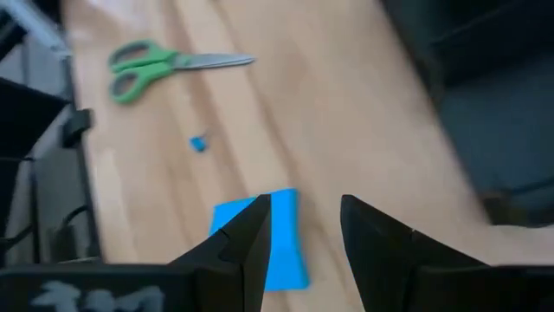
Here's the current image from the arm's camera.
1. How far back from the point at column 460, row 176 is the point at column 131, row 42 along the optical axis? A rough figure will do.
146 millimetres
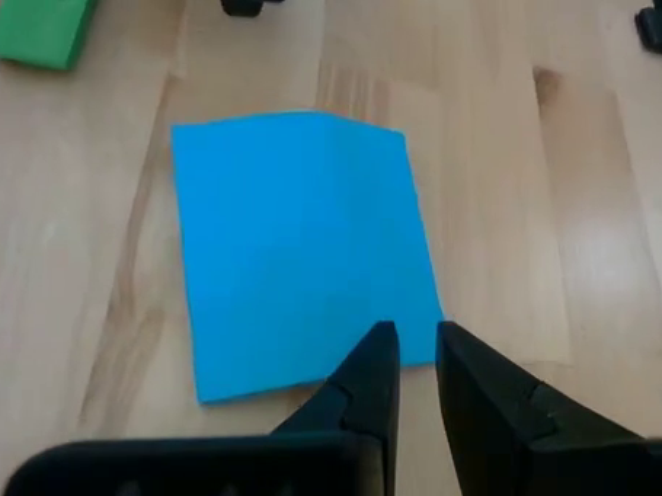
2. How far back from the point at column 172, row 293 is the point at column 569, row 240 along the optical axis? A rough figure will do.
38 millimetres
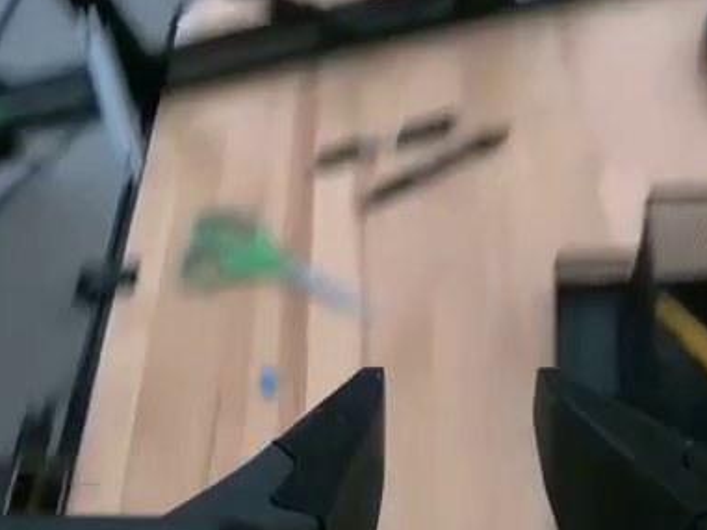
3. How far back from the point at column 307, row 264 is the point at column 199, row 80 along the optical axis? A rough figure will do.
161 millimetres
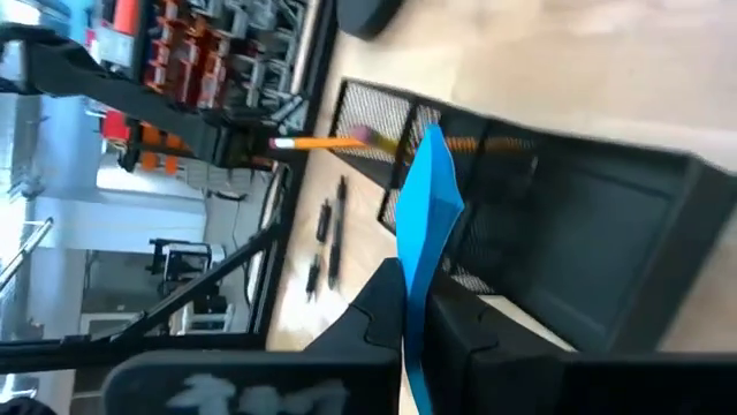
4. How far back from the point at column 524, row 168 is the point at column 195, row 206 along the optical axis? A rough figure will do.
5148 millimetres
